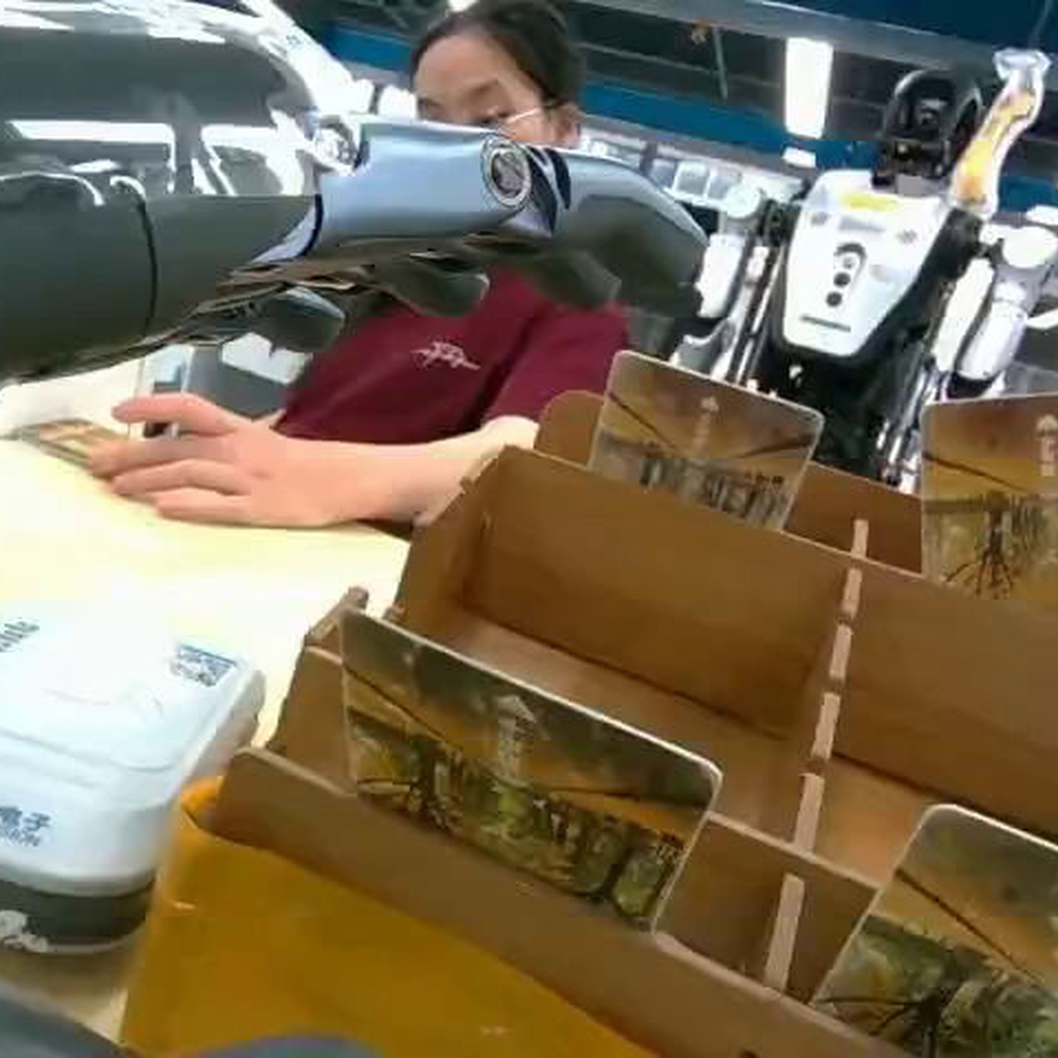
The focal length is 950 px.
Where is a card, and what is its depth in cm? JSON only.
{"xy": [527, 759], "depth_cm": 12.7}
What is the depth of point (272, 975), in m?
0.153
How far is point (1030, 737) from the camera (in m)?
0.221
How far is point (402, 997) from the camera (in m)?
0.146
